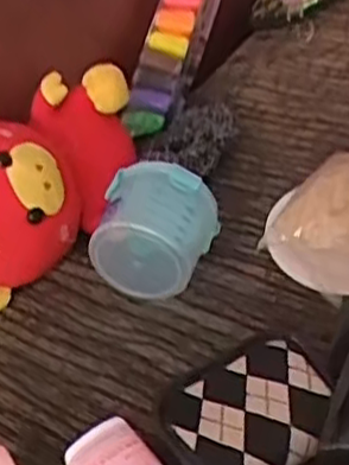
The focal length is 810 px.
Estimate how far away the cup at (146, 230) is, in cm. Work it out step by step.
Edges: (187, 169), (120, 292)
True size ≈ 12.4 cm
Size in the image = sqrt((187 - 120)^2 + (292 - 169)^2) = 140 px
Distance = focal length * true size / size in the image = 810 * 12.4 / 140 = 71.7 cm
